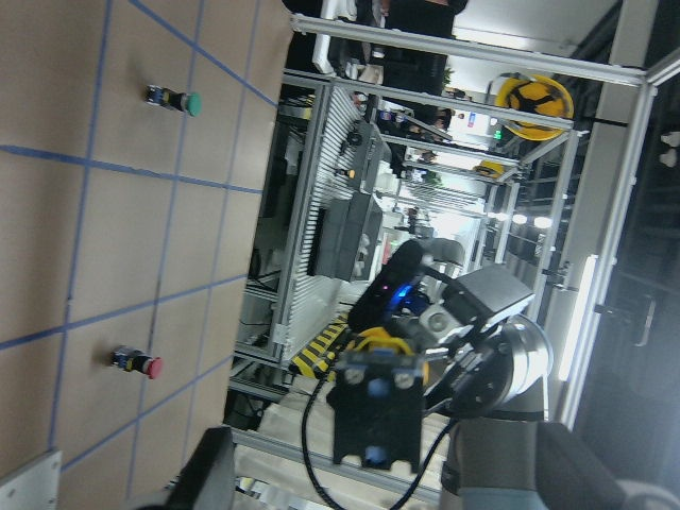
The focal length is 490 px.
Query: Which sits in front relative to the camera, the point at (357, 370) or the point at (378, 32)?
Result: Pretty sure it's the point at (357, 370).
Query: Judging by depth only, is the point at (6, 252) nearer to the viewer than the point at (123, 216)? Reply YES or NO.
Result: YES.
Query: Which object has the greater depth, the point at (221, 81) or the point at (224, 252)?
Result: It's the point at (224, 252).
Query: Less than 83 inches from the camera: is that where the point at (148, 210) is? Reply YES or NO.
Result: YES.
Query: Between the point at (123, 216) and the point at (148, 210), how far is it?
Result: My estimate is 3 inches.
